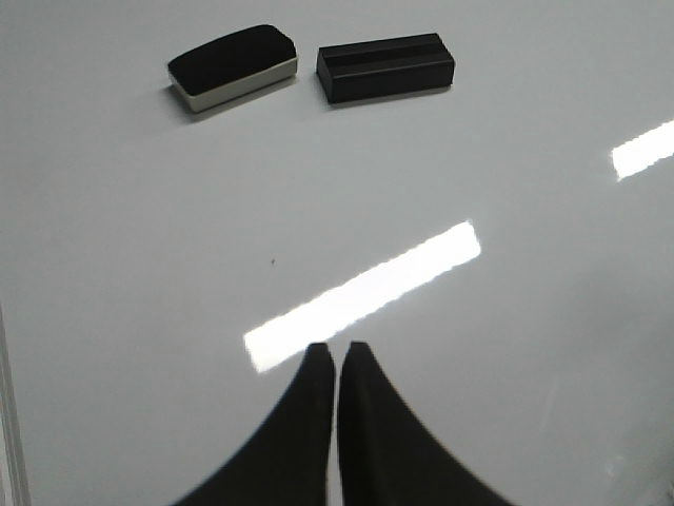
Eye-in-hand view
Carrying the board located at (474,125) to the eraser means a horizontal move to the left in the frame.
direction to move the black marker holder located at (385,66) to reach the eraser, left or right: left
